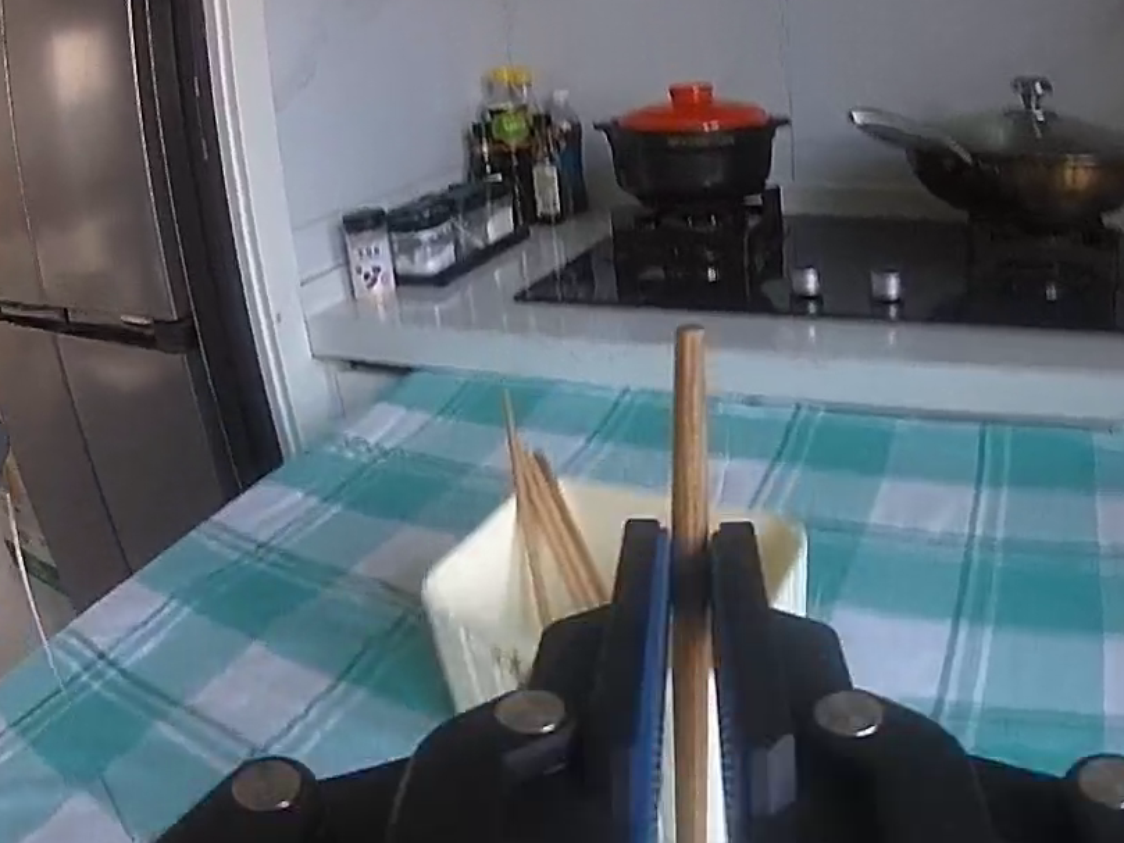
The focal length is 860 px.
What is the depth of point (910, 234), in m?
1.152
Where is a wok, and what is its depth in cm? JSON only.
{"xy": [1034, 171], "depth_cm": 83.6}
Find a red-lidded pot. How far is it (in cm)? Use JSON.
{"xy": [693, 150], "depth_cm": 101.7}
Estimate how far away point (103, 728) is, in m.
0.406
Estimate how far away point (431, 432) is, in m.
0.798
